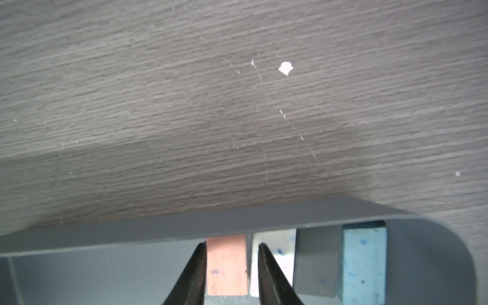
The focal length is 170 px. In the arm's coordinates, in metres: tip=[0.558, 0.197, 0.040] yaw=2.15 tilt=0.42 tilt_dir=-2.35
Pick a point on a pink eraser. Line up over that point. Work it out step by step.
Pink eraser: pixel (227, 265)
Where the gripper would land: (239, 244)
Error right in the image: about -0.007 m
Error up in the image: about -0.013 m
Image right, in the arm's axes = (cos(yaw), sin(yaw)) = (cos(2.15), sin(2.15)) = (-0.547, 0.837)
Image up, in the arm's axes = (-sin(yaw), cos(yaw)) = (-0.837, -0.547)
Move = error right * image right + error up * image up = -0.007 * (-0.547, 0.837) + (-0.013) * (-0.837, -0.547) = (0.015, 0.001) m
New position = tip + move = (0.558, 0.197) + (0.015, 0.001) = (0.573, 0.198) m
Distance to move = sqrt(0.015^2 + 0.001^2) = 0.015 m
Lined up before moving (within 0.02 m)? 0.015 < 0.02, so yes
